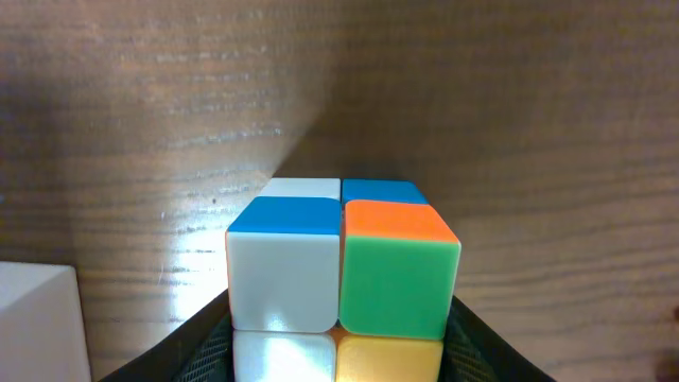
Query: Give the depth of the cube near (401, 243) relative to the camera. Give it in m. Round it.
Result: Measured from the camera, the cube near (401, 243) is 0.07 metres away.
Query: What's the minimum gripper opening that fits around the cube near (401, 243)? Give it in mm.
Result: The width of the cube near (401, 243) is 24 millimetres.
